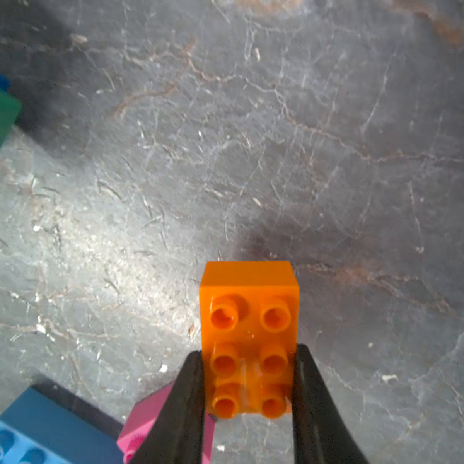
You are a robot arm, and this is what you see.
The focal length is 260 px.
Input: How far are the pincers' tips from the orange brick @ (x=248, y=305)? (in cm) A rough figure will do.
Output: 3 cm
